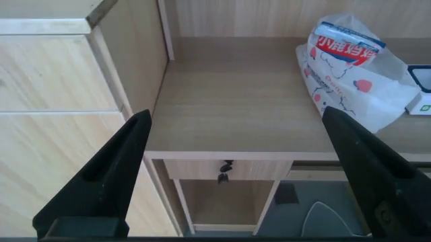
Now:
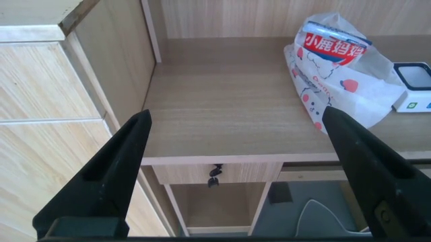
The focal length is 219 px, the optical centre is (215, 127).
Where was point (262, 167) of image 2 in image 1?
[272, 165]
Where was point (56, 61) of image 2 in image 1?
[80, 54]
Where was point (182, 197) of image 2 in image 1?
[190, 193]
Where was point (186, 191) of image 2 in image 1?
[195, 188]
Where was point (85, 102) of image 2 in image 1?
[105, 94]
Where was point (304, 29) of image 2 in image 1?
[317, 30]
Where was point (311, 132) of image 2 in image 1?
[322, 131]
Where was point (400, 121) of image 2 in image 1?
[412, 123]
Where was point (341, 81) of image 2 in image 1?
[355, 81]
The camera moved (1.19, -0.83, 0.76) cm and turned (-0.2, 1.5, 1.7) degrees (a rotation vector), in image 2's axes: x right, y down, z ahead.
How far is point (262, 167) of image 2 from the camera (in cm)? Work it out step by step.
Same point in image 1: (272, 165)
Lens distortion: small
Without the rotation = (272, 165) rotated by (0.2, -1.5, -1.7) degrees = (267, 162)
Parallax in x = 267 - 262 = 5 px, too small to triangulate
Depth ≈ 46.3 cm
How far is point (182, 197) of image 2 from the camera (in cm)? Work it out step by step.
Same point in image 1: (190, 193)
Lens distortion: small
Without the rotation = (190, 193) rotated by (0.2, -1.5, -1.7) degrees = (186, 193)
Parallax in x = 186 - 182 = 4 px, too small to triangulate
Depth ≈ 73.9 cm
